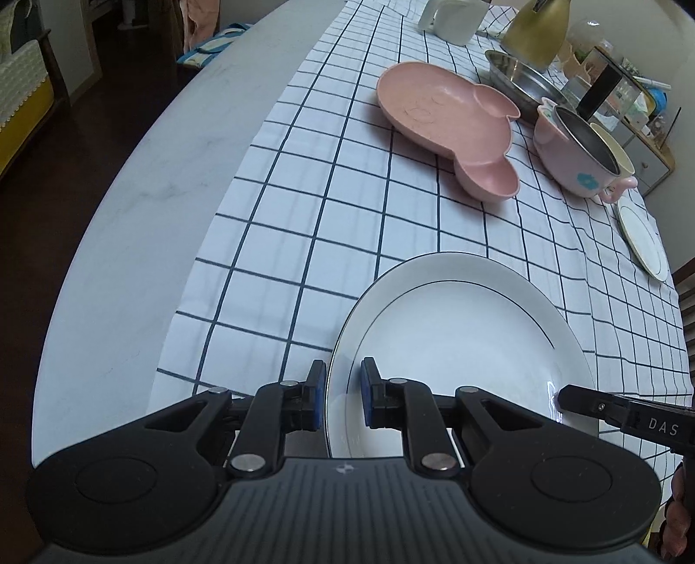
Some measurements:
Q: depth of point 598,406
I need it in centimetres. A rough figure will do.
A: 16 cm
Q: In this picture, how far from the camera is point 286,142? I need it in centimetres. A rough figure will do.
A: 26 cm
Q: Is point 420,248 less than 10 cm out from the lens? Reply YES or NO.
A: NO
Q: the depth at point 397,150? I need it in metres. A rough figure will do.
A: 0.29 m
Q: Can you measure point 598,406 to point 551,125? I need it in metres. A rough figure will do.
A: 0.31 m
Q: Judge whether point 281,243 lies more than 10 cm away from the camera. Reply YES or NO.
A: YES
